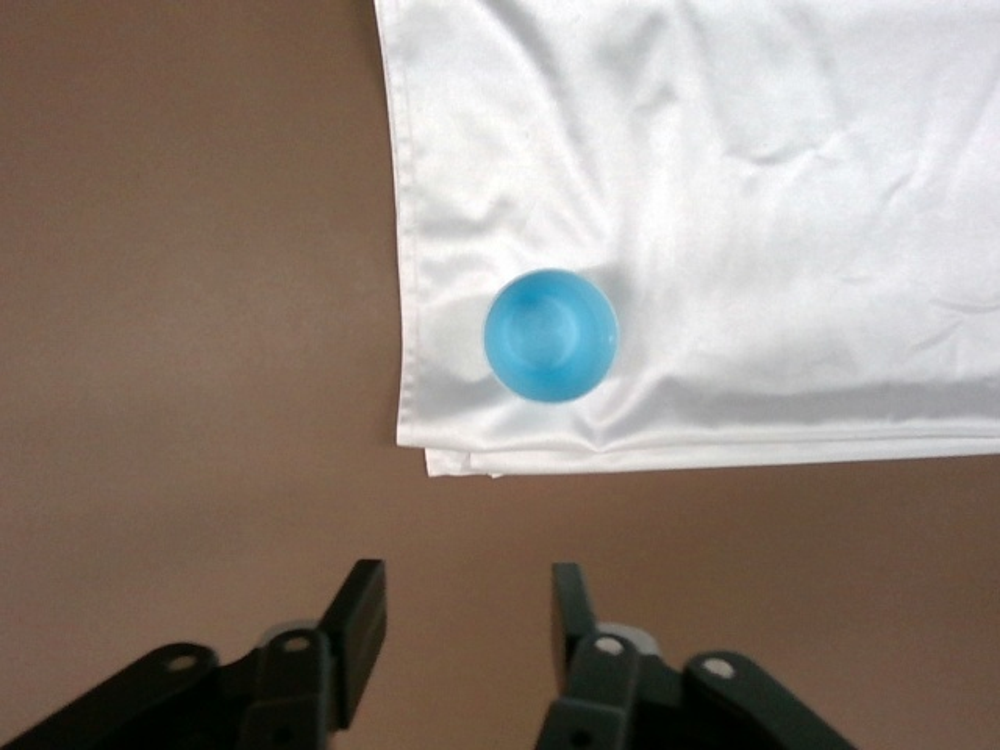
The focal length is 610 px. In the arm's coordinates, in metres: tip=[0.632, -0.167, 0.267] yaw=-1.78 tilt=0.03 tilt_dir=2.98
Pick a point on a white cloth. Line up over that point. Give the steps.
White cloth: at (769, 172)
Where the gripper would land: (489, 429)
Error right in the image ≈ 0.191 m
Error up in the image ≈ 0.169 m
Image right, in the arm's axes = (cos(yaw), sin(yaw)) = (cos(-1.78), sin(-1.78)) = (-0.208, -0.978)
Image up, in the arm's axes = (-sin(yaw), cos(yaw)) = (0.978, -0.208)
Move = error right * image right + error up * image up = 0.191 * (-0.208, -0.978) + 0.169 * (0.978, -0.208) = (0.126, -0.222) m
New position = tip + move = (0.632, -0.167) + (0.126, -0.222) = (0.758, -0.389) m
Distance to move = sqrt(0.126^2 + (-0.222)^2) = 0.255 m
Lined up to begin with (within 0.02 m)? 0.255 >= 0.02, so no
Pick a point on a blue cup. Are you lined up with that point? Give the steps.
Blue cup: at (550, 336)
Where the gripper would land: (489, 429)
Error right in the image ≈ 0.041 m
Error up in the image ≈ 0.063 m
Image right, in the arm's axes = (cos(yaw), sin(yaw)) = (cos(-1.78), sin(-1.78)) = (-0.208, -0.978)
Image up, in the arm's axes = (-sin(yaw), cos(yaw)) = (0.978, -0.208)
Move = error right * image right + error up * image up = 0.041 * (-0.208, -0.978) + 0.063 * (0.978, -0.208) = (0.053, -0.053) m
New position = tip + move = (0.632, -0.167) + (0.053, -0.053) = (0.685, -0.220) m
Distance to move = sqrt(0.053^2 + (-0.053)^2) = 0.075 m
Lined up (within 0.02 m)? 0.075 >= 0.02, so no
